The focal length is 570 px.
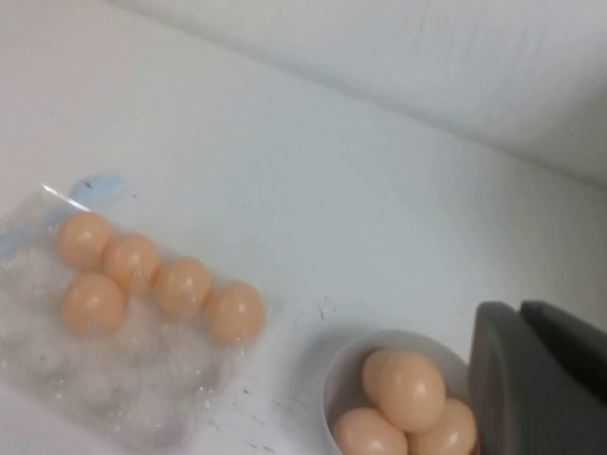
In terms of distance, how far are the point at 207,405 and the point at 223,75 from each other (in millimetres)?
436

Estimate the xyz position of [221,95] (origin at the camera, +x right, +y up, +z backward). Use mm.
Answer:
(-89, 167, -688)

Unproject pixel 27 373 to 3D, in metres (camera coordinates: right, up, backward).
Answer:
(-0.198, -0.103, -0.427)

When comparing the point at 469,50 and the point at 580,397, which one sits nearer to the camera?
the point at 580,397

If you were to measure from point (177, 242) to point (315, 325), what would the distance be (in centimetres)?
15.0

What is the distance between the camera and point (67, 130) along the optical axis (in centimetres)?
61.6

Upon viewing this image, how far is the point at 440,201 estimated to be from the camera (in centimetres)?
60.3

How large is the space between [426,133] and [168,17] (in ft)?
1.227

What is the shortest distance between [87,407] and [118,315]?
68 millimetres

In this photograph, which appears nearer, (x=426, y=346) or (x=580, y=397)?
(x=580, y=397)

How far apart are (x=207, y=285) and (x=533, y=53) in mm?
397

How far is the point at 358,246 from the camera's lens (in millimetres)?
549

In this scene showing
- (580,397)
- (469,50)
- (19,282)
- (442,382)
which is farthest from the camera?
(469,50)

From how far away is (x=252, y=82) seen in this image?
711 millimetres

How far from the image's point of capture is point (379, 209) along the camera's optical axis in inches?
23.08

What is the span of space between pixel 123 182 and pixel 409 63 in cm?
33.6

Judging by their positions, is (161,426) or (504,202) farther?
(504,202)

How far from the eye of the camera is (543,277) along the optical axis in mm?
547

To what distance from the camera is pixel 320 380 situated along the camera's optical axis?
45.1cm

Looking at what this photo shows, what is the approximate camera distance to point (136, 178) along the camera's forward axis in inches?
22.81

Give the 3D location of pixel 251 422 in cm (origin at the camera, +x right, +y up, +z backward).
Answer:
(-3.2, -13.9, -42.3)

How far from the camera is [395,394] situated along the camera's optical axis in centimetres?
37.5

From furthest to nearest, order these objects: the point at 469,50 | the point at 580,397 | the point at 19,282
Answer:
the point at 469,50 > the point at 19,282 > the point at 580,397
